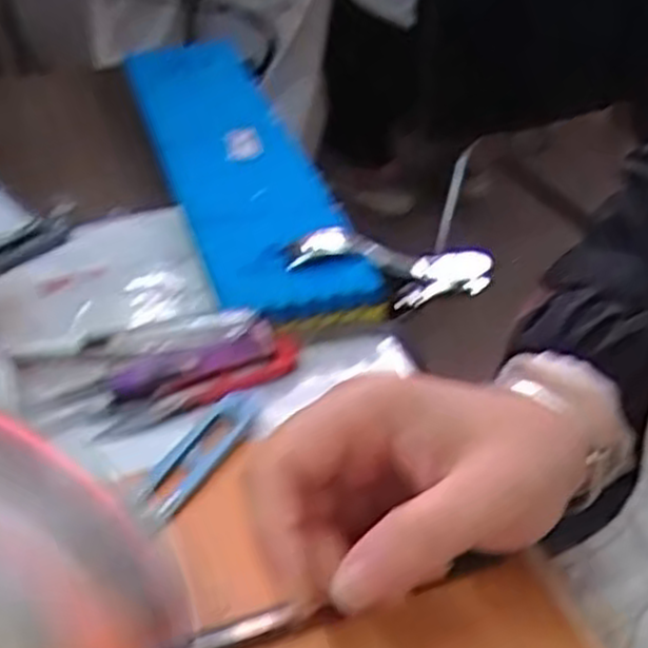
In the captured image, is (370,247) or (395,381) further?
(370,247)

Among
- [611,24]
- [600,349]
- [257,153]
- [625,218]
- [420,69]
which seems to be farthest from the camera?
[611,24]

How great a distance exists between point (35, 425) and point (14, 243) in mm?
148

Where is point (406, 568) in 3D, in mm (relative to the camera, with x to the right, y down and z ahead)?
(23, 68, 227)

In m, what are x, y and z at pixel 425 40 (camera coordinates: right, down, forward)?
(0.144, -0.401, 1.260)

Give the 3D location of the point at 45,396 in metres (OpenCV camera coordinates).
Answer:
(-0.127, 0.033, 0.378)

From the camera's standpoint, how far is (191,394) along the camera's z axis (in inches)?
14.96

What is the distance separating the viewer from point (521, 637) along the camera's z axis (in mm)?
278

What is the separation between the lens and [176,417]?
37.1cm

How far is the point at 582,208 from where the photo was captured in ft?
6.280

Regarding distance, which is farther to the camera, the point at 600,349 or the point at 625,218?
the point at 625,218

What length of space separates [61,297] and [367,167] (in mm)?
1310

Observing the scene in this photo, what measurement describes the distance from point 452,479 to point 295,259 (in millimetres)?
205

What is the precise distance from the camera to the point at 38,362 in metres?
0.385

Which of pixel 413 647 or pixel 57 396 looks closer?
pixel 413 647

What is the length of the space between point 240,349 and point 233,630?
14.5 cm

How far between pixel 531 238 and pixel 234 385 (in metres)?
1.588

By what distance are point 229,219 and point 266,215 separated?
0.021 meters

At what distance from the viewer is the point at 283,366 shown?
0.393 metres

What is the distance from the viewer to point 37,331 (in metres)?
0.427

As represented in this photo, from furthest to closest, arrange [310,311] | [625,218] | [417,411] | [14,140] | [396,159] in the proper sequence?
[396,159]
[14,140]
[310,311]
[625,218]
[417,411]

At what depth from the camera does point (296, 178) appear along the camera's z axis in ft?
1.648

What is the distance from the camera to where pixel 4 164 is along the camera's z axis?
64.5cm
